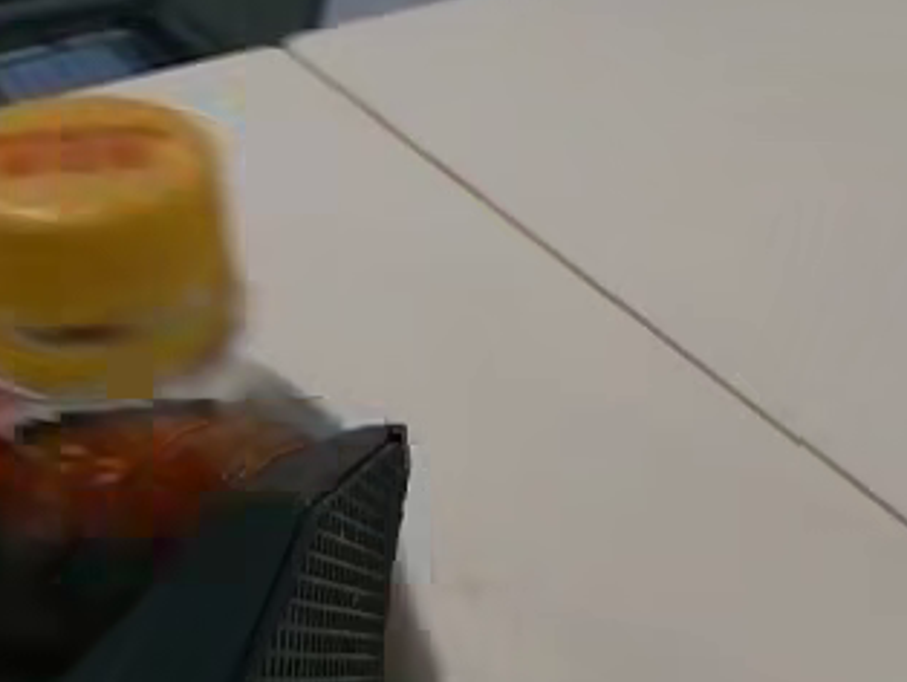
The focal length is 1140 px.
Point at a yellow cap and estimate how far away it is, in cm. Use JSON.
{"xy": [73, 206], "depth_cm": 10.7}
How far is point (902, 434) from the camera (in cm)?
35.7
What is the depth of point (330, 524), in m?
0.082
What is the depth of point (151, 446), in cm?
12.5
